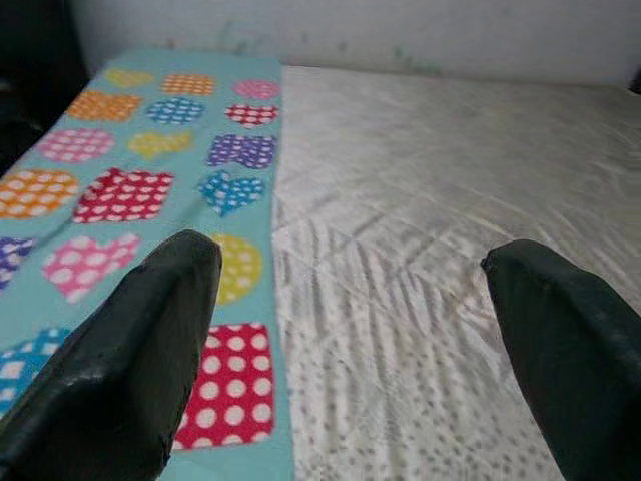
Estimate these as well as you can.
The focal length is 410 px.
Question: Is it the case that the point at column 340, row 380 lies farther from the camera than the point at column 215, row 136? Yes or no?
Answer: no

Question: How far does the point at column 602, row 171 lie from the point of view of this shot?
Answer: ~93.2 centimetres

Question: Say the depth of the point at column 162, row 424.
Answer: ~7.1 centimetres

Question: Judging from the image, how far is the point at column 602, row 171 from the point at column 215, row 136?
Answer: ~86.8 centimetres

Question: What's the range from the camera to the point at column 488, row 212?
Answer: ~74.5 centimetres

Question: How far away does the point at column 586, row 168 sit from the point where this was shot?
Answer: ~93.6 centimetres

